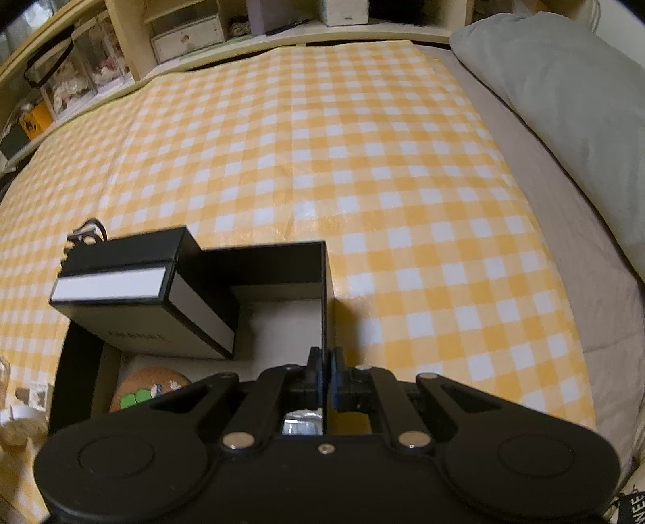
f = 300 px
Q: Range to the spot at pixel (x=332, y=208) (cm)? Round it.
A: 26
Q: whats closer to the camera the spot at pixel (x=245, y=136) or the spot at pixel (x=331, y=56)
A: spot at pixel (x=245, y=136)
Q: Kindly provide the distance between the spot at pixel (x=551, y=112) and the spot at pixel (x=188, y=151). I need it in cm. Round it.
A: 46
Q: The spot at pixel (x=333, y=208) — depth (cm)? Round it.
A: 26
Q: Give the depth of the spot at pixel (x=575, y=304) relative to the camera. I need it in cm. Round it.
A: 20
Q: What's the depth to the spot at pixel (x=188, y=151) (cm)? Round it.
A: 32
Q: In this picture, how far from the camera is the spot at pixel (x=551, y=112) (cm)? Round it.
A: 25
